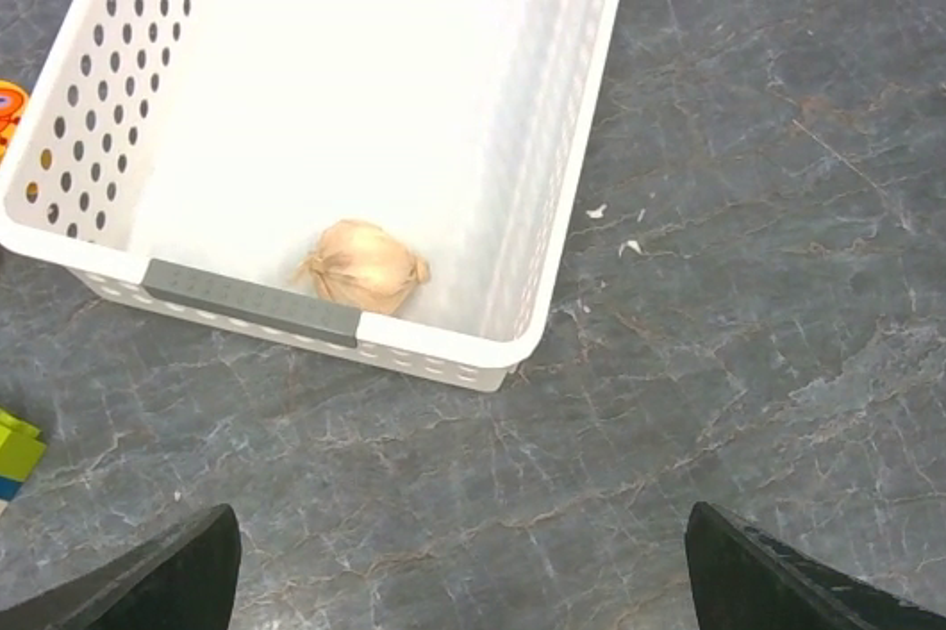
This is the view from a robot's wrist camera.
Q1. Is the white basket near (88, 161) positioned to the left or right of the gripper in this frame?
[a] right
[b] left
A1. [b]

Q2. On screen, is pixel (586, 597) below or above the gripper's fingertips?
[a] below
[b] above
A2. [a]

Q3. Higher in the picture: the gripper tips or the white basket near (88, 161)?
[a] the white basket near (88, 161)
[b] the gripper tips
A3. [a]

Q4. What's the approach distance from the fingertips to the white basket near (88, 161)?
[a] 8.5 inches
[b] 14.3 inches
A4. [a]

